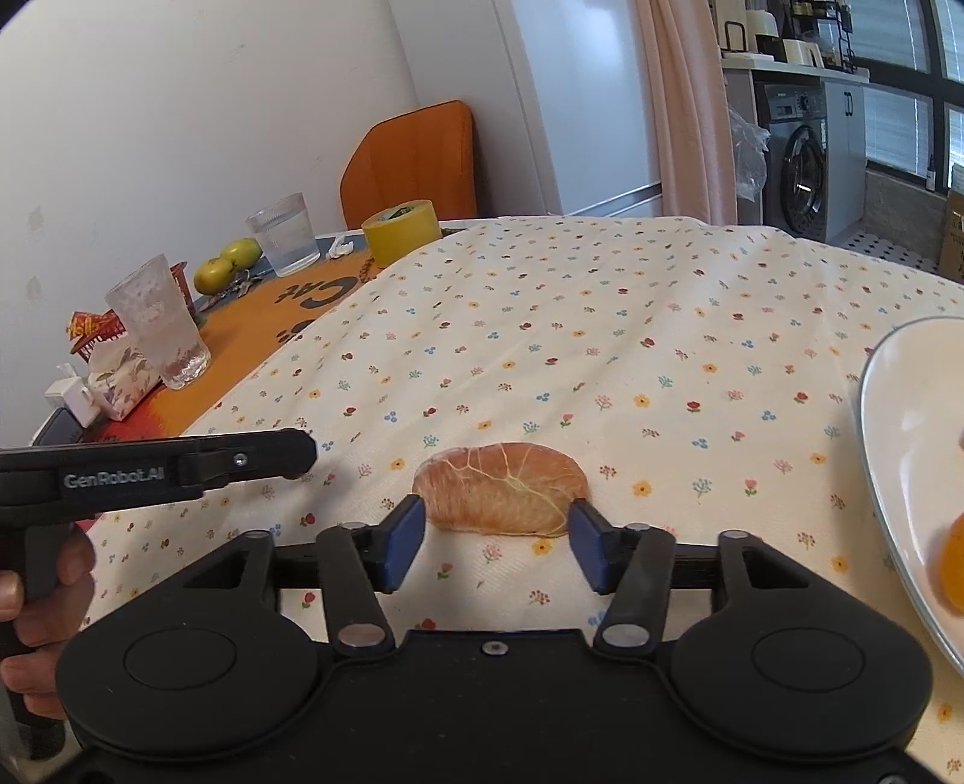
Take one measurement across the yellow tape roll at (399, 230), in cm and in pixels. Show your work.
Real size ~ 7.8 cm
Edges: (368, 247), (435, 213)
Size in the image = sqrt((435 - 368)**2 + (247 - 213)**2) = 75 px
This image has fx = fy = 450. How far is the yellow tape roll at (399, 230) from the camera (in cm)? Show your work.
Depth = focal length * real size / size in the image = 450 * 7.8 / 75 = 46.8 cm
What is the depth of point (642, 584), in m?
0.07
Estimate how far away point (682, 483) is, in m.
0.17
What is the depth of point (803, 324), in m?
0.22
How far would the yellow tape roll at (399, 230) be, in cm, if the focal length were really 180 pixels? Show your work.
Depth = focal length * real size / size in the image = 180 * 7.8 / 75 = 18.7 cm
